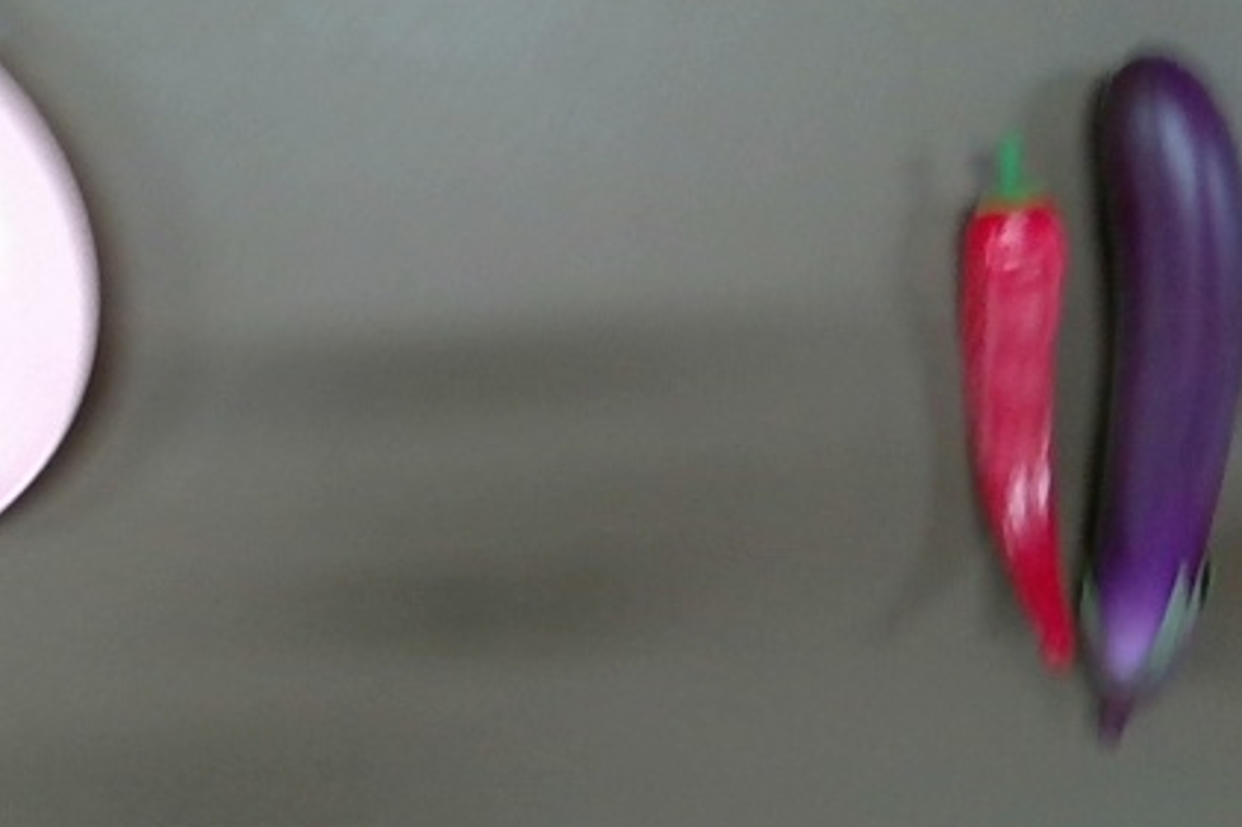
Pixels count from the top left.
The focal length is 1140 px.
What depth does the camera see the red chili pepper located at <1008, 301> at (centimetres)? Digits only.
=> 38.6
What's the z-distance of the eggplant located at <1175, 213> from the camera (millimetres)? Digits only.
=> 368
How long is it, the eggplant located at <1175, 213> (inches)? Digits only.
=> 8.7
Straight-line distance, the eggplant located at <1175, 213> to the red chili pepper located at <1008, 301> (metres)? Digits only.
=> 0.056
